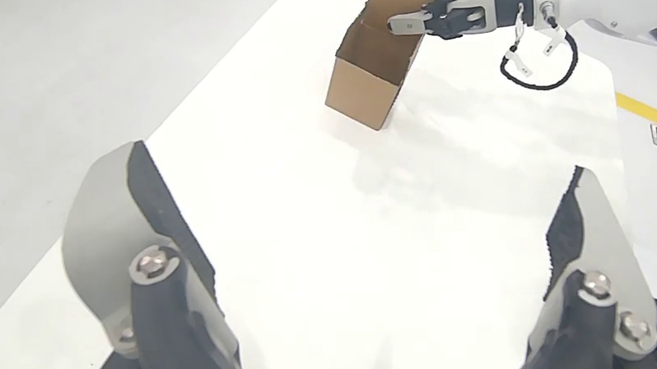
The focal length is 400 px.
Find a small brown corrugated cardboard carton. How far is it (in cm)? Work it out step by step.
Position in the image: (373, 46)
Edges: (350, 27), (414, 56)
Size in pixels = sqrt((414 - 350)^2 + (56 - 27)^2) = 70 px
Actual size ≈ 8.7 cm
Depth = focal length * actual size / size in pixels = 400 * 8.7 / 70 = 49.7 cm
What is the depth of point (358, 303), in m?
0.378
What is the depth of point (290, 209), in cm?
41.6
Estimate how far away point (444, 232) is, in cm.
44.9
